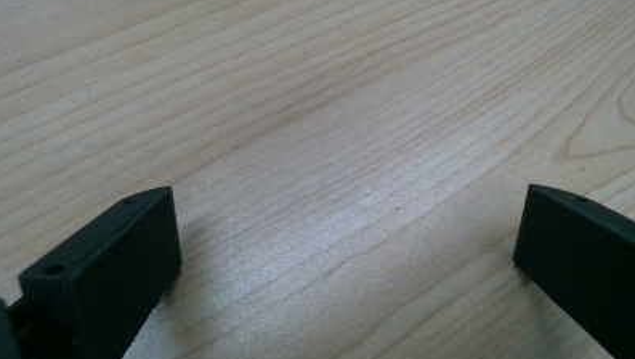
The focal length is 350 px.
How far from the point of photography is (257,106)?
0.139 meters

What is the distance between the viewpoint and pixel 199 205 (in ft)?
0.398

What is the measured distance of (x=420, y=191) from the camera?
12.6cm

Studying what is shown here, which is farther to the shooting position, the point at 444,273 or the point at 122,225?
the point at 444,273

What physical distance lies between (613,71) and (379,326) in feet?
0.489

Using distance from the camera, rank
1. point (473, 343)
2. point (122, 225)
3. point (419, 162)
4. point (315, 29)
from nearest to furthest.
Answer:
point (122, 225) < point (473, 343) < point (419, 162) < point (315, 29)

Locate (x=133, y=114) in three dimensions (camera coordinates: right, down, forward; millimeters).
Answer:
(-73, -26, 135)

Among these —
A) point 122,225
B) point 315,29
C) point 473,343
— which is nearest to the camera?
point 122,225

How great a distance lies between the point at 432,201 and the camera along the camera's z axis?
0.124 metres

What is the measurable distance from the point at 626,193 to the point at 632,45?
0.261 feet

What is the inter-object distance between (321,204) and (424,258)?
0.127ft

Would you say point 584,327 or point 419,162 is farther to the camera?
point 419,162

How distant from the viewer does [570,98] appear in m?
0.145

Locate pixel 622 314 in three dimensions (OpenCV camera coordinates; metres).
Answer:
(0.057, 0.025, 0.066)

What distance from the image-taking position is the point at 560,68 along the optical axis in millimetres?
152

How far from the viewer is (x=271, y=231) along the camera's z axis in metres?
0.118

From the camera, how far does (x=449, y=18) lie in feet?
0.544

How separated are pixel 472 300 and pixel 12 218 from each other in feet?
0.511

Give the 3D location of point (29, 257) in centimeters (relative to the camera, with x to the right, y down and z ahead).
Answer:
(-9.5, 2.6, 11.1)

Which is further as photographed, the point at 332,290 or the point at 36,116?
the point at 36,116

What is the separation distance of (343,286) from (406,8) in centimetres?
13.4

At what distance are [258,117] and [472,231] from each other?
3.49 inches

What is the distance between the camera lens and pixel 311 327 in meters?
0.106
